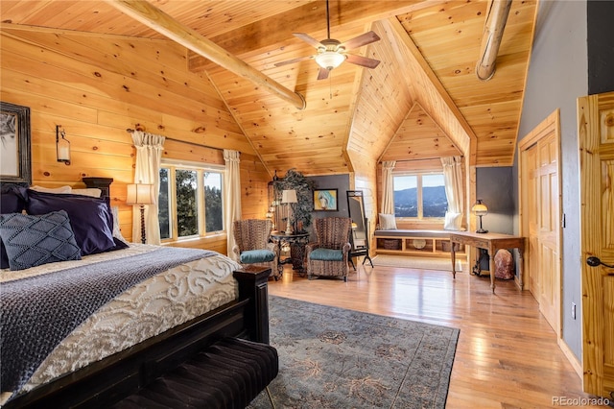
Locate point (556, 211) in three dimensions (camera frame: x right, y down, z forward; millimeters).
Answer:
(2373, 68, 2855)

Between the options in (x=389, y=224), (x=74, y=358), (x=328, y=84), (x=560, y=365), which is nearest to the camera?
(x=74, y=358)

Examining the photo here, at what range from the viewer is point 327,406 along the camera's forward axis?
6.38 feet

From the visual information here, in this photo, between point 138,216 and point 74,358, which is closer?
point 74,358

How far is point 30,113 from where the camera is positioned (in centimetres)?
293

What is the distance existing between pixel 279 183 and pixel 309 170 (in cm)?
70

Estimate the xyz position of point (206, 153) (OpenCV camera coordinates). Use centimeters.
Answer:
(-171, -87, 512)

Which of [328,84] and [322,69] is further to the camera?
[328,84]

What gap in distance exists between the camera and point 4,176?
2703mm

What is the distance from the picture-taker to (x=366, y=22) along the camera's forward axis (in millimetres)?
3154

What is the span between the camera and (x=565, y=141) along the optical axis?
97.3 inches

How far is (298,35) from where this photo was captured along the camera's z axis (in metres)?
2.62

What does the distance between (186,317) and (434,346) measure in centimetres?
213

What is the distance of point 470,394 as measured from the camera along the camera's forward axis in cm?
204

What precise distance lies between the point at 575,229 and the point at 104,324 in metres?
3.13

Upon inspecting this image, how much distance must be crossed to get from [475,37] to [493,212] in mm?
2773

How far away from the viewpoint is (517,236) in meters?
4.30

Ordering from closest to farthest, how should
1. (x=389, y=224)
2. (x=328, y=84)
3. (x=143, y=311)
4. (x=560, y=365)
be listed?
(x=143, y=311)
(x=560, y=365)
(x=328, y=84)
(x=389, y=224)

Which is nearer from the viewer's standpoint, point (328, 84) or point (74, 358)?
point (74, 358)

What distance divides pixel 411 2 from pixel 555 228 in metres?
2.56

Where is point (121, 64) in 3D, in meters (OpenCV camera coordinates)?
(-2.32, -1.75, 3.76)

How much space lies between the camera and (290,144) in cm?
584

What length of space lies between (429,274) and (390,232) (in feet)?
5.92
